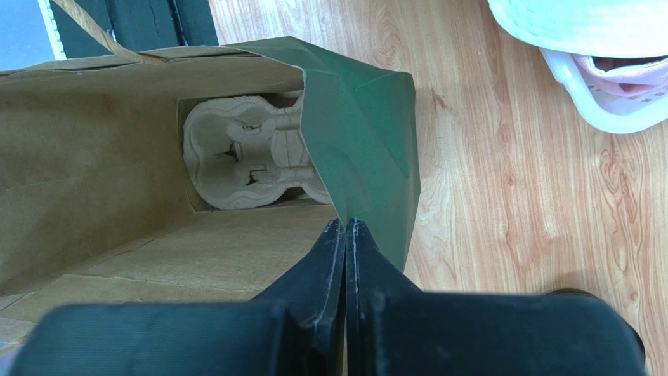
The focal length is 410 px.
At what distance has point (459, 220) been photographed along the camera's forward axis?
1.394 ft

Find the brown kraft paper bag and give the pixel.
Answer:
(68, 174)

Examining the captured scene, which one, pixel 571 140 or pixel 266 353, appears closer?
pixel 266 353

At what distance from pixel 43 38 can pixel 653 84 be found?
1.821 feet

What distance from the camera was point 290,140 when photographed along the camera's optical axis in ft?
1.26

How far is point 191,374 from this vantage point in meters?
0.03

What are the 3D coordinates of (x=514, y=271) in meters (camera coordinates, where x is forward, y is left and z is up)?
(0.429, -0.193, -0.089)

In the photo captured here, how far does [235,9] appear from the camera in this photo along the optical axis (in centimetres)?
40.6

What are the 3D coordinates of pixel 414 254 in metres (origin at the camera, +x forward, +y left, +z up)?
(0.434, -0.086, -0.070)

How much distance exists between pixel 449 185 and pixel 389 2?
191mm

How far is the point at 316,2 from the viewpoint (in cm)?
39.9

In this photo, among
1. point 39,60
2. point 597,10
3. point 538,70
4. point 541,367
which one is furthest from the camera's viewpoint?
point 39,60

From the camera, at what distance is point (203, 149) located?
0.39m

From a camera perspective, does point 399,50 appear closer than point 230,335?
No

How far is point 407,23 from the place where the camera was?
0.40 metres

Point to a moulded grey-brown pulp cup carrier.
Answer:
[241,150]

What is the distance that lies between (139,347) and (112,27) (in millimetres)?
465

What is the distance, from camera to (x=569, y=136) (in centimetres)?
40.2

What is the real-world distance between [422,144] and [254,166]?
0.17m
